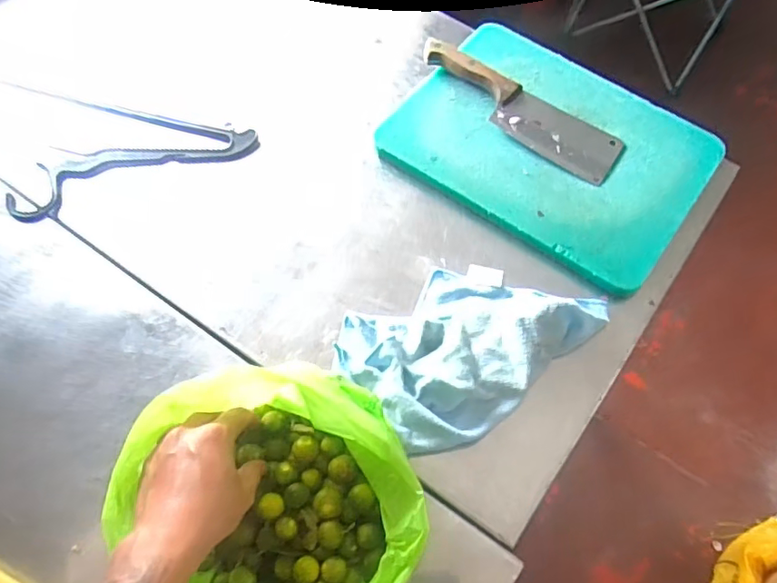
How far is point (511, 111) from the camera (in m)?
0.71
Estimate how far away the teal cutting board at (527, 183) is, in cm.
72.3
